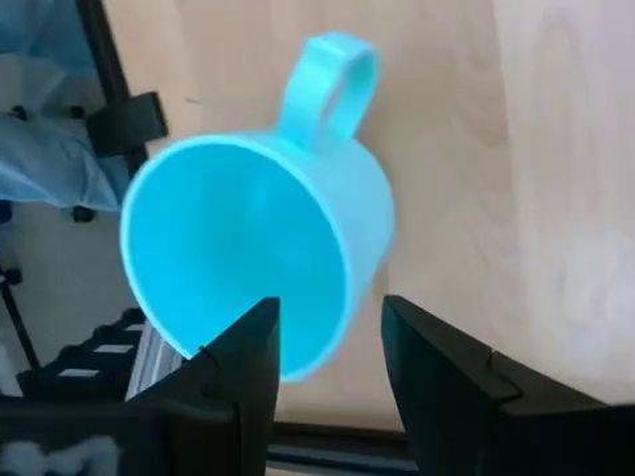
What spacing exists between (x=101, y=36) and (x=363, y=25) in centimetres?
14.7

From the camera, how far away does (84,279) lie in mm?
1432

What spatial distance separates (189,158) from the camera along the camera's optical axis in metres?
0.135

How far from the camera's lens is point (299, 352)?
0.141 meters

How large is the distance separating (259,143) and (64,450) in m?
0.092

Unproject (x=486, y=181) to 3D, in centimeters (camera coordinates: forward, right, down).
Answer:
(18.5, 7.0, -2.4)

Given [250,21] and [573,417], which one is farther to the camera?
[250,21]

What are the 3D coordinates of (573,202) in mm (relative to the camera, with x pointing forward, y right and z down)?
(176, 101, -14)

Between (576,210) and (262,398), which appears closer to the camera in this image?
(262,398)

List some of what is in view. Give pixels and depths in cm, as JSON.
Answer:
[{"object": "handle", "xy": [326, 79], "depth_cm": 12.0}]

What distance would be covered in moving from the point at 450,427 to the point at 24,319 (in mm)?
1971

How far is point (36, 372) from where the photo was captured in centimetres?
38.3

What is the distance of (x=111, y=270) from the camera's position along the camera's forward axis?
1.373 meters

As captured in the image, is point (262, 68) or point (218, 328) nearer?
point (218, 328)

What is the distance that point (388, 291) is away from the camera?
0.708 ft

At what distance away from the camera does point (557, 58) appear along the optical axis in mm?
163

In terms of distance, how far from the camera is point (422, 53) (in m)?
0.178

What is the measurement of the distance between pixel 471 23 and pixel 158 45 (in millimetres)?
152
